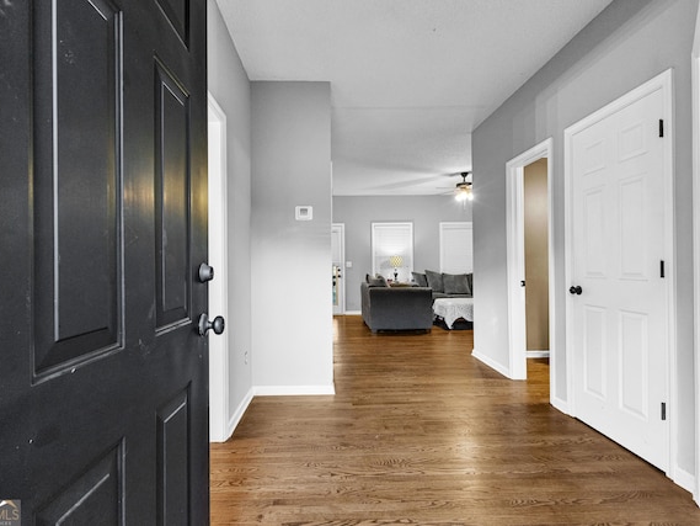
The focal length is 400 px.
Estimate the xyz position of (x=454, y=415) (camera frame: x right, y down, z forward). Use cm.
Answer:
(73, 107, 283)

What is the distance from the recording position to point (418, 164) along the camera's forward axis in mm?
6242

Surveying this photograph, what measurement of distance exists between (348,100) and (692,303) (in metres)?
2.96

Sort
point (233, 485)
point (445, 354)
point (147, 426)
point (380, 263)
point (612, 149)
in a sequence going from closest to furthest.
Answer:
point (147, 426)
point (233, 485)
point (612, 149)
point (445, 354)
point (380, 263)

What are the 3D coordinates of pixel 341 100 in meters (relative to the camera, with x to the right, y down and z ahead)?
(-0.08, -1.52, 3.73)

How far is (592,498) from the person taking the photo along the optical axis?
185 centimetres

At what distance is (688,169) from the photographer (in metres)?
1.92

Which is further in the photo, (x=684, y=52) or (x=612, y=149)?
(x=612, y=149)

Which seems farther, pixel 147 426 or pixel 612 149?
pixel 612 149

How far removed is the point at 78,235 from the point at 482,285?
14.0ft

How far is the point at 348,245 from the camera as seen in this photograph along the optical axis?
29.2 feet

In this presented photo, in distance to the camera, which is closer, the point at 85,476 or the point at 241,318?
the point at 85,476

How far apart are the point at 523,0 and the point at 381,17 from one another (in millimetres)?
826

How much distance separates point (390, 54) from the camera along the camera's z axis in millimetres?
2939

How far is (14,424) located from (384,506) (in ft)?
5.41

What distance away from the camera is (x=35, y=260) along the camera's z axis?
1.63 ft

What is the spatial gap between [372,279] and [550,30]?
212 inches

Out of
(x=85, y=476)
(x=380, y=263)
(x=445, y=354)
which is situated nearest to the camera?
(x=85, y=476)

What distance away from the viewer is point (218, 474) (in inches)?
78.6

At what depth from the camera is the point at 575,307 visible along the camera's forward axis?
9.17 ft

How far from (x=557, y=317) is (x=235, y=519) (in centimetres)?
250

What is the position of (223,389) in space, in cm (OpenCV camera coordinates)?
(-77, 77, 240)

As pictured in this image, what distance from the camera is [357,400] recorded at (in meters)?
3.12
